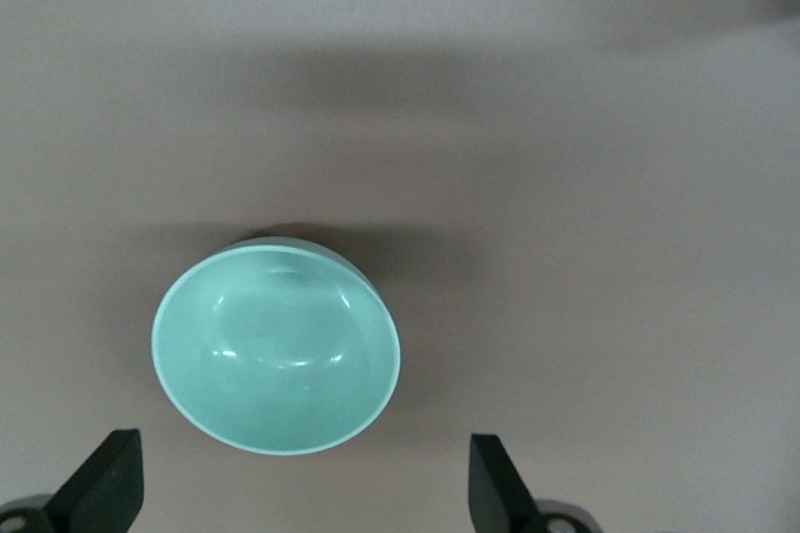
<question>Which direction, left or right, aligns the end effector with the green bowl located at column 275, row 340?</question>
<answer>The green bowl located at column 275, row 340? left.</answer>
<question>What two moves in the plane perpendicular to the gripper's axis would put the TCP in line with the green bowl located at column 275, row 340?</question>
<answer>Go 1.3 in left and 0.9 in down.</answer>
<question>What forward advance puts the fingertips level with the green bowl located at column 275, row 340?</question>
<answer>About 7.4 in.</answer>
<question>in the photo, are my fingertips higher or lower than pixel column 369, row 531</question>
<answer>The fingertips are higher in the photo.</answer>
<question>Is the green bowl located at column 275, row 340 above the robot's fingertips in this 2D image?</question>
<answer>Yes.</answer>
